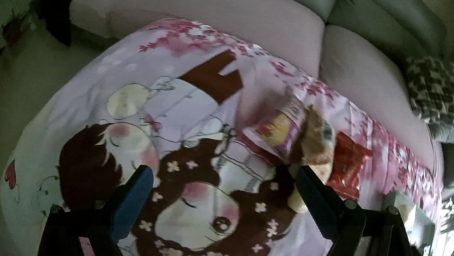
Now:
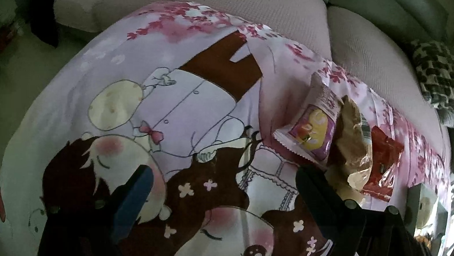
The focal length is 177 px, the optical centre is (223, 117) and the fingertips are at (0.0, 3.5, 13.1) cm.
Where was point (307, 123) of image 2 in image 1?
[270, 124]
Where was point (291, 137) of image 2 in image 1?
[258, 134]
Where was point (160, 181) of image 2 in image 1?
[155, 159]
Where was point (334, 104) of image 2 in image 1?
[299, 111]
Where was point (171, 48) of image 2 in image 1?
[174, 61]
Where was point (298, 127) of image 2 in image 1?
[263, 126]
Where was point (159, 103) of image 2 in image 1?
[161, 103]
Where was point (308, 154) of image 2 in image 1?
[273, 149]
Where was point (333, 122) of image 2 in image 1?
[295, 125]
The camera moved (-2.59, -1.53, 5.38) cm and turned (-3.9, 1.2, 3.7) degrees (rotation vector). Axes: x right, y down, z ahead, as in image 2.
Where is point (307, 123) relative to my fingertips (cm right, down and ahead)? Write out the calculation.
Match in image 1: (270, 124)
Lens distortion: too large to triangulate
Depth by eye ~ 15.2 cm
Right of the camera ~ 7.8 cm
Down from the camera ~ 0.6 cm
From the fingertips = (right, down, depth) - fingertips = (7.8, 0.6, 15.2) - (0.0, 3.5, 13.1) = (7.8, -2.9, 2.1) cm
If I closed now, would that point be between the fingertips? no
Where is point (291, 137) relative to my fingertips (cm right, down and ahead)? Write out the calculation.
Match in image 1: (258, 134)
Lens distortion: too large to triangulate
Depth by eye ~ 15.3 cm
Right of the camera ~ 6.2 cm
Down from the camera ~ 1.8 cm
From the fingertips = (right, down, depth) - fingertips = (6.2, 1.8, 15.3) - (0.0, 3.5, 13.1) = (6.2, -1.7, 2.2) cm
If I closed now, would that point be between the fingertips? no
